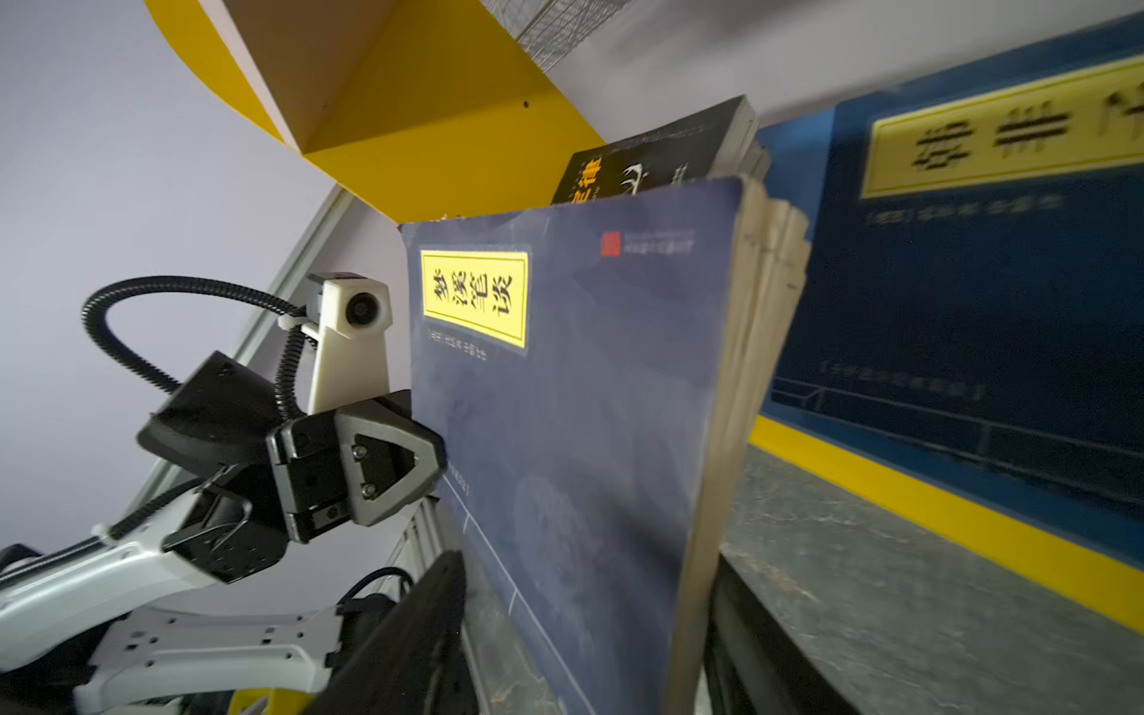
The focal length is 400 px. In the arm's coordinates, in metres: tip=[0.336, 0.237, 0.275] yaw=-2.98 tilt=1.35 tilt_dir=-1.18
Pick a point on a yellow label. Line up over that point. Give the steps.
Yellow label: at (1046, 132)
Spot straight below the gripper: (597, 581)
Error right in the image ≈ 0.145 m
Error up in the image ≈ 0.100 m
Image right, in the arm's axes = (cos(yaw), sin(yaw)) = (cos(-2.98), sin(-2.98)) = (-0.987, -0.161)
Image up, in the arm's axes = (-sin(yaw), cos(yaw)) = (0.161, -0.987)
Move = error right × image right + error up × image up = 0.145 × (-0.987, -0.161) + 0.100 × (0.161, -0.987) = (-0.127, -0.122) m
Target = tip + move = (0.336, 0.237) + (-0.127, -0.122) = (0.209, 0.115) m
Distance to move = √((-0.127)² + (-0.122)²) = 0.176 m
Lined up to begin with (within 0.02 m)? 0.176 ≥ 0.02, so no
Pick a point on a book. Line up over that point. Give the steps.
Book: at (700, 147)
Spot straight below the gripper: (597, 581)
Error right in the image ≈ 0.059 m
Error up in the image ≈ 0.247 m
Image right, in the arm's axes = (cos(yaw), sin(yaw)) = (cos(-2.98), sin(-2.98)) = (-0.987, -0.161)
Image up, in the arm's axes = (-sin(yaw), cos(yaw)) = (0.161, -0.987)
Move = error right × image right + error up × image up = 0.059 × (-0.987, -0.161) + 0.247 × (0.161, -0.987) = (-0.018, -0.253) m
Target = tip + move = (0.336, 0.237) + (-0.018, -0.253) = (0.318, -0.016) m
Distance to move = √((-0.018)² + (-0.253)²) = 0.254 m
Lined up to begin with (within 0.02 m)? 0.254 ≥ 0.02, so no
